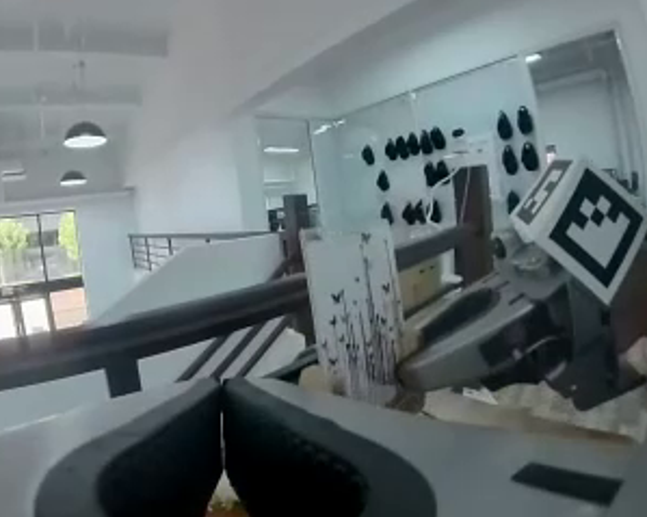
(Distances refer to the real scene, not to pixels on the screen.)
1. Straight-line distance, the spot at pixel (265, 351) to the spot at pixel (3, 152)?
5.63 meters.
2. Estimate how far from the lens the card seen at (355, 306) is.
0.22 meters.
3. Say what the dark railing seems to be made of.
It looks like it is made of dark painted metal.
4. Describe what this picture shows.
A gripper's dark fingers are in the foreground of a bright, white-walled indoor space, with a dark railing, a white panel decorated with plants and butterflies, grey equipment carrying a black-and-white patterned cube, and rows of dark objects on the wall behind.
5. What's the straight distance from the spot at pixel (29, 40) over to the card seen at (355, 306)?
4.60 meters.
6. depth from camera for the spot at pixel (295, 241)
2.61 meters.
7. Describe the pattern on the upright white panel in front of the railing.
It has dark silhouettes of tall plant stems and butterflies.
